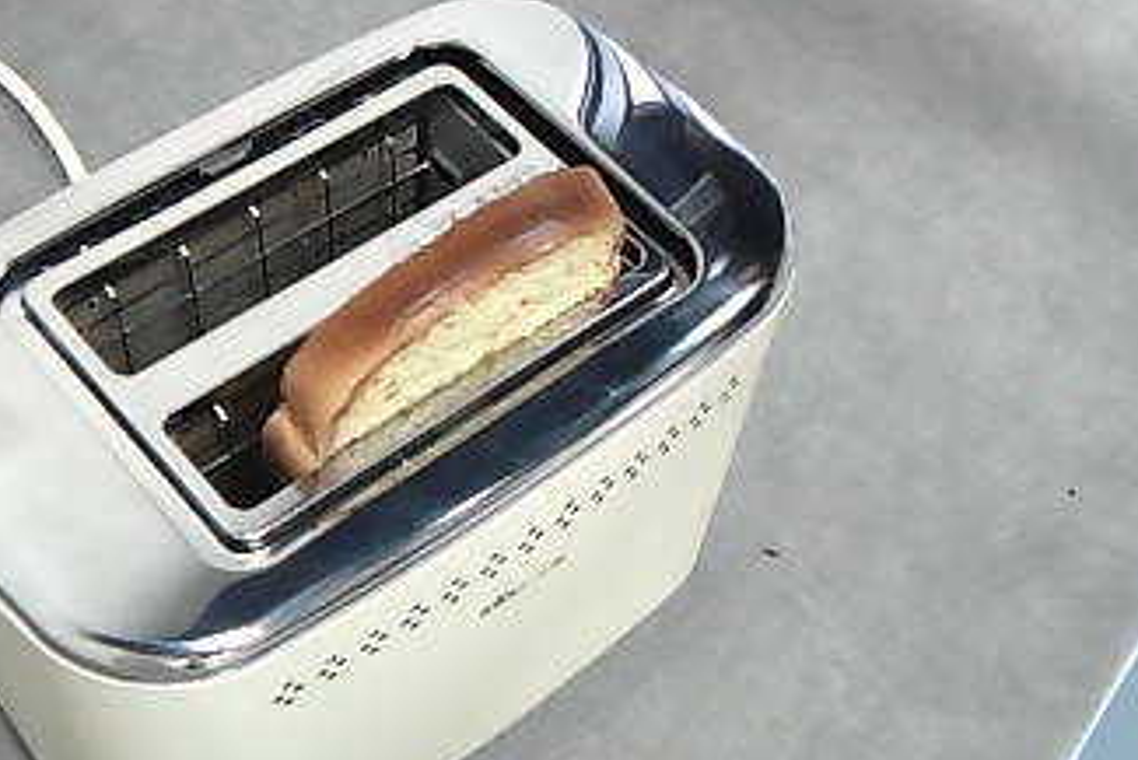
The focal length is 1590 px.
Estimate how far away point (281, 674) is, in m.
0.392
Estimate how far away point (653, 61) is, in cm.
73.6
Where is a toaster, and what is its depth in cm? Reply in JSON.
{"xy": [341, 684], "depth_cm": 41.7}
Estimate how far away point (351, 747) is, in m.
0.458
